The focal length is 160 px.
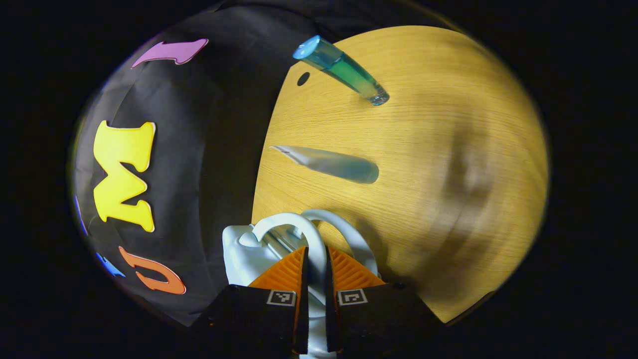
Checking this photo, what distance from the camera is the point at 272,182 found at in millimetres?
364

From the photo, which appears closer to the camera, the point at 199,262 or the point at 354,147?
the point at 354,147

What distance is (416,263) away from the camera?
0.131m

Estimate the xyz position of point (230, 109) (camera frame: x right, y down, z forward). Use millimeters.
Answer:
(-241, -221, 342)

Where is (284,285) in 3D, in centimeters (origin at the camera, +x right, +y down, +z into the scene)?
(-2.0, 7.2, 7.5)

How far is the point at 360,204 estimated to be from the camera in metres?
0.197

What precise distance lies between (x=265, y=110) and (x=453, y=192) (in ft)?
1.585

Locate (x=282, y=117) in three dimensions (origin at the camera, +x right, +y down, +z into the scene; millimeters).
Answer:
(-92, -185, 369)

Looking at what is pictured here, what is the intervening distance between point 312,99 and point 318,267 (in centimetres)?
32.8

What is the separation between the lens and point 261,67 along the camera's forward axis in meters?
0.353

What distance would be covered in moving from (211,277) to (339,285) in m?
0.602

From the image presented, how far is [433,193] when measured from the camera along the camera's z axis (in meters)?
0.133

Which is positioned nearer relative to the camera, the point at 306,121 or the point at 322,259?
the point at 322,259

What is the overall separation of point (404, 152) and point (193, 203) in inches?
18.96

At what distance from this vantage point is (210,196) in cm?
35.9

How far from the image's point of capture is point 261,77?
36.7cm

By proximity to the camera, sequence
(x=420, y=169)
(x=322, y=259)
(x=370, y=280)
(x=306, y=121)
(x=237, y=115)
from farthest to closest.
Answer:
(x=237, y=115), (x=306, y=121), (x=420, y=169), (x=322, y=259), (x=370, y=280)

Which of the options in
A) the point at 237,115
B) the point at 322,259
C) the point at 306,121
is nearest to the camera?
the point at 322,259

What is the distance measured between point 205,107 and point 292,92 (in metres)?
0.240

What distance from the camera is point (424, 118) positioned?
0.458 feet

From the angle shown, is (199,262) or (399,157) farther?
(199,262)

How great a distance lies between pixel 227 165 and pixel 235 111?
174mm

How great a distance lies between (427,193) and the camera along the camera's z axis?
5.43 inches
